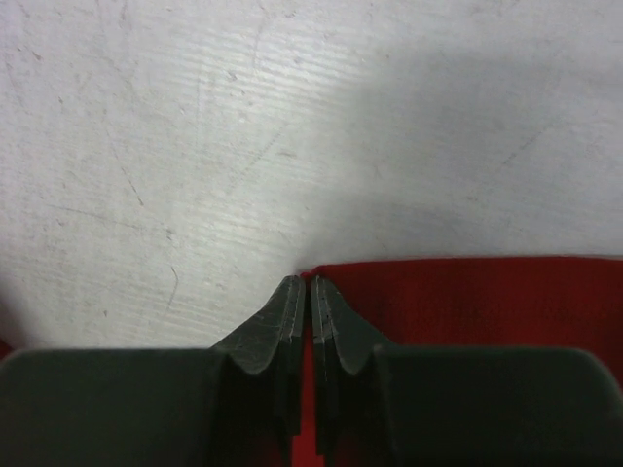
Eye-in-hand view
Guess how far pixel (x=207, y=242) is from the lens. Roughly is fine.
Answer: About 0.15 m.
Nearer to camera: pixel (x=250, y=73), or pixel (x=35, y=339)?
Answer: Pixel (x=250, y=73).
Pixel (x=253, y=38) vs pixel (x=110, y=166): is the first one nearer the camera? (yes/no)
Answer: Yes.
